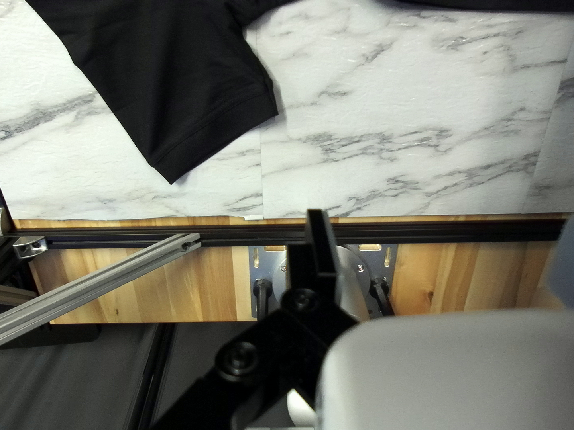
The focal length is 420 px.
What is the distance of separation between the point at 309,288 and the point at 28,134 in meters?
0.454

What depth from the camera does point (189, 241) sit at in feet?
1.613

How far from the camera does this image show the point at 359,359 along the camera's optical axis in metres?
0.073

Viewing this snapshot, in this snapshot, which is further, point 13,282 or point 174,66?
point 13,282

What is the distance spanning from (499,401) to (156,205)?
0.468m

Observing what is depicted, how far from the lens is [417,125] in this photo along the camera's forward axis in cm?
45.6

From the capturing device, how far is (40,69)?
0.414 meters

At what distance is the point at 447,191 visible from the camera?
0.495 meters

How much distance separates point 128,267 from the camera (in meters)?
0.442

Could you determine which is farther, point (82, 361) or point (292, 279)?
point (82, 361)

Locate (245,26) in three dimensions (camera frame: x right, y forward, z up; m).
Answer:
(-0.040, 0.403, 0.182)

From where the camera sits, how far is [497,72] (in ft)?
1.419

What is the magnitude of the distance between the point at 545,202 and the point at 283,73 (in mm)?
341

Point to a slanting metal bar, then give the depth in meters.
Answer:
(55, 298), 0.393 meters

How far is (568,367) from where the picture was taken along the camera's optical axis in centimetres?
7.1

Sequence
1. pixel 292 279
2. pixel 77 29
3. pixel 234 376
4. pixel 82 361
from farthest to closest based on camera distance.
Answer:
1. pixel 82 361
2. pixel 77 29
3. pixel 292 279
4. pixel 234 376

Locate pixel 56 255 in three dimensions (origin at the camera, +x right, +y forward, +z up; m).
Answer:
(-0.298, 0.528, -0.052)

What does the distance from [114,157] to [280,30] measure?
225 mm
